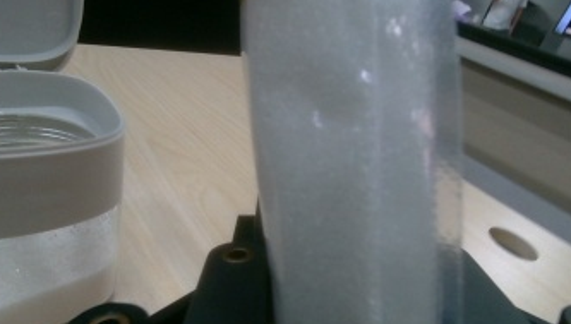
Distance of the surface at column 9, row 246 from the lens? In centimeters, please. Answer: 13.7 centimeters
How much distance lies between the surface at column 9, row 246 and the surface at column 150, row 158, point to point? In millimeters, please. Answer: 198 millimeters
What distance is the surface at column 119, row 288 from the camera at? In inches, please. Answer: 8.1 inches
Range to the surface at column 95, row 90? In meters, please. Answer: 0.174 meters
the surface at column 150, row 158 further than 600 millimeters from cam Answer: No
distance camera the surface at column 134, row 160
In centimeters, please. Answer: 32.3 centimeters
